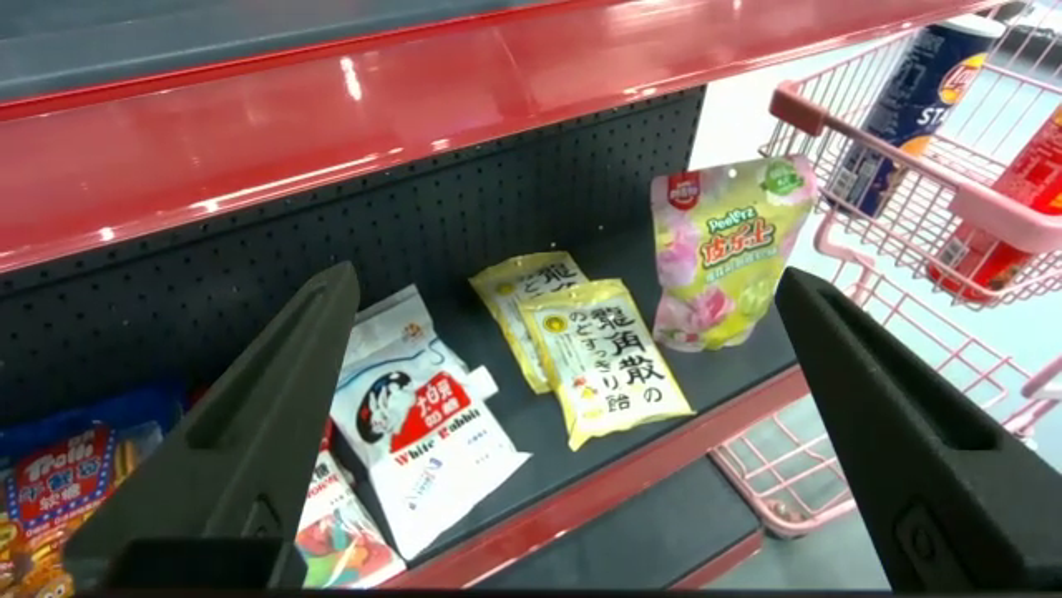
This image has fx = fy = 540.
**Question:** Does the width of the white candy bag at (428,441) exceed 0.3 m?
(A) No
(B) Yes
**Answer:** A

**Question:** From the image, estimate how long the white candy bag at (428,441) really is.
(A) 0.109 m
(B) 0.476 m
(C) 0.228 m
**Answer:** C

